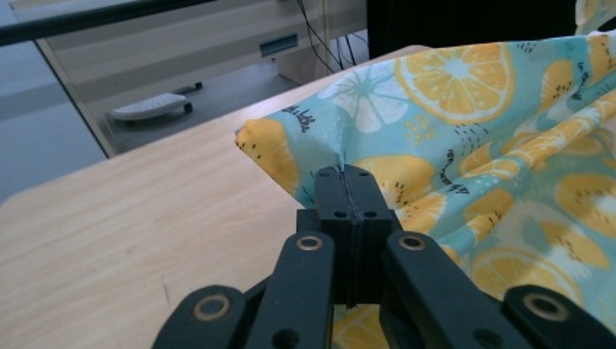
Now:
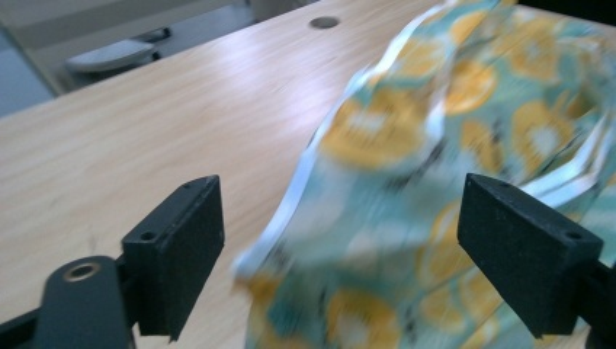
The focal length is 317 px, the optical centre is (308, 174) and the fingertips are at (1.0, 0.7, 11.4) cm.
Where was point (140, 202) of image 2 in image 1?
[206, 254]
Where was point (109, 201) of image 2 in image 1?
[178, 252]
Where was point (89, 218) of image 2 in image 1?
[160, 268]
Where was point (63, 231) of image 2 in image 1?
[138, 279]
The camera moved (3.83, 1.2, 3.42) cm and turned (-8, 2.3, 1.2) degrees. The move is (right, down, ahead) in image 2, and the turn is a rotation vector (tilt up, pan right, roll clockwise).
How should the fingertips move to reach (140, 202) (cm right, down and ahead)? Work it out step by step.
Same point in image 1: (206, 254)
Lens distortion: small
Without the rotation = (206, 254) rotated by (8, -2.3, -1.2) degrees = (196, 211)
Shift in x = 196 - 140 = 56 px
Pixels from centre = 196 - 308 = -112 px
Depth = (focal length * move right - pixels from centre * move ahead) / shift = (317 * 3.83 - (-112) * 3.42) / 56 = (1214.11 - (-383.04)) / 56 = 1597.15 / 56 = 28.5 cm
Right of the camera = (x - centre x) * depth / focal length = (140 - 308) * 28.5 / 317 = -15.1 cm
Down from the camera = (y - centre y) * depth / focal length = (202 - 174) * 28.5 / 317 = 2.5 cm
Offset = (right, down, depth) - fingertips = (-15.1, 2.5, 28.5) - (1.0, 0.7, 11.4) = (-16.1, 1.8, 17.1) cm
Would closing now pinch that exact spot? no
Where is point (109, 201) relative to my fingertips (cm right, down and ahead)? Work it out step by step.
Same point in image 1: (178, 252)
Lens distortion: small
Without the rotation = (178, 252) rotated by (8, -2.3, -1.2) degrees = (168, 210)
Shift in x = 168 - 109 = 59 px
Pixels from centre = 168 - 308 = -140 px
Depth = (focal length * move right - pixels from centre * move ahead) / shift = (317 * 3.83 - (-140) * 3.42) / 59 = (1214.11 - (-478.8)) / 59 = 1692.91 / 59 = 28.7 cm
Right of the camera ~ -18.2 cm
Down from the camera ~ 2.4 cm
Offset = (right, down, depth) - fingertips = (-18.2, 2.4, 28.7) - (1.0, 0.7, 11.4) = (-19.2, 1.7, 17.3) cm
Would closing now pinch that exact spot? no
